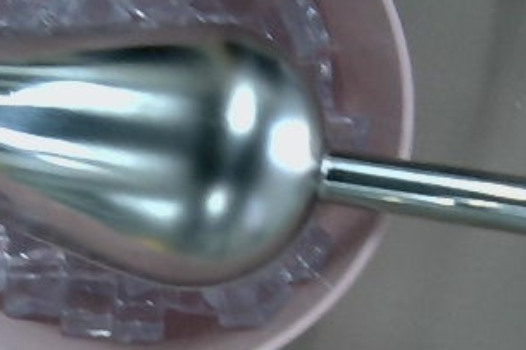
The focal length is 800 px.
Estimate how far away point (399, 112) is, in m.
0.284
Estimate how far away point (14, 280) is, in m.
0.312
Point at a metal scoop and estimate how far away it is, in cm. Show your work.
Location: (164, 154)
Edge pixels: (256, 41), (266, 261)
Span in the image = √((266 - 256)² + (261 - 41)²) = 220 px
True span ≈ 7.4 cm
Distance from the camera = focal length × true span / span in the image = 800 × 7.4 / 220 = 26.9 cm
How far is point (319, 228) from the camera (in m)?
0.303
